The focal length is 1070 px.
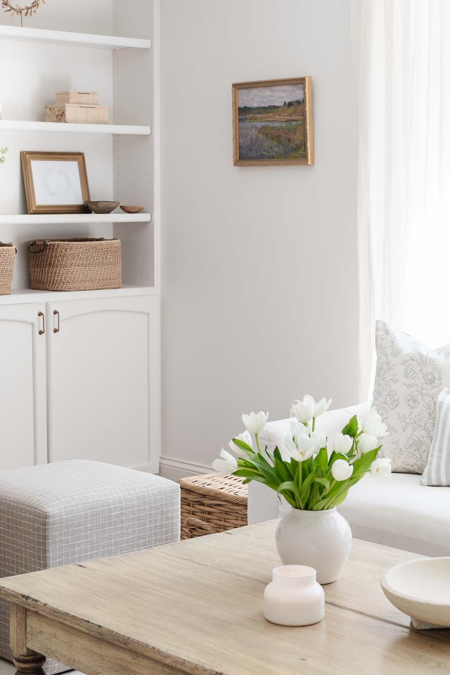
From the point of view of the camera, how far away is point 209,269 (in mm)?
4896

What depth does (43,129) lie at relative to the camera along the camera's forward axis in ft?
15.2

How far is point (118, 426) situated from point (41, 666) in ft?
8.63

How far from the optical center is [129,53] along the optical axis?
5.12 meters

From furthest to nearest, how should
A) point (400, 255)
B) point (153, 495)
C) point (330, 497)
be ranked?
1. point (400, 255)
2. point (153, 495)
3. point (330, 497)

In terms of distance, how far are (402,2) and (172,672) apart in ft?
9.10

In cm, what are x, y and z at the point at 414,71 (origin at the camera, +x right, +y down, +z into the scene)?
(69, -96, 389)

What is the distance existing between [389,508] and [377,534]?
0.08 metres

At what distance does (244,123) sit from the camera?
461cm

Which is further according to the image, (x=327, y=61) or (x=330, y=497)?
(x=327, y=61)

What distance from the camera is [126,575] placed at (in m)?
2.39

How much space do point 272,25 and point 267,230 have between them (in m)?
0.86

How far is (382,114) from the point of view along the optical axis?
13.3ft

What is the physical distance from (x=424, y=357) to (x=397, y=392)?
0.15m

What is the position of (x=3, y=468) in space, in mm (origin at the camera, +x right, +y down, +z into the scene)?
(-943, 557, 4549)

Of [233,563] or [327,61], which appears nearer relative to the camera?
[233,563]

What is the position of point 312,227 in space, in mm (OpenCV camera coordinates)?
(362, -456, 4428)

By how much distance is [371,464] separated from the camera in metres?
2.33

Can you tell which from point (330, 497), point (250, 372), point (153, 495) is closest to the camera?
point (330, 497)

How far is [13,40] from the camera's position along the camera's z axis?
483cm

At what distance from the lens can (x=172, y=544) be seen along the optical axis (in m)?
2.66

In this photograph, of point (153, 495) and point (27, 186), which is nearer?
point (153, 495)

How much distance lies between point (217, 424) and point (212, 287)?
0.63 meters
